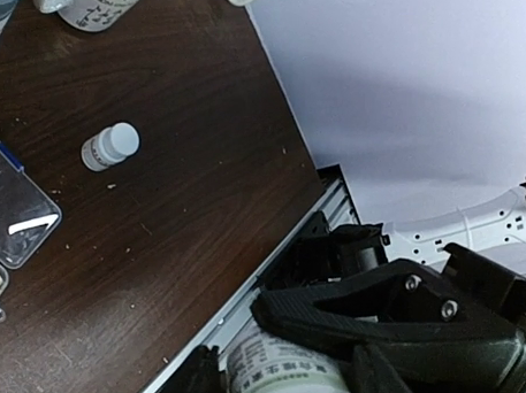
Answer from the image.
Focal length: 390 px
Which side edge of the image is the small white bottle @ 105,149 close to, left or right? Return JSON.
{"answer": "left"}

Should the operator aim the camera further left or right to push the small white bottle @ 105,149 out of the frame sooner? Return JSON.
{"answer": "right"}

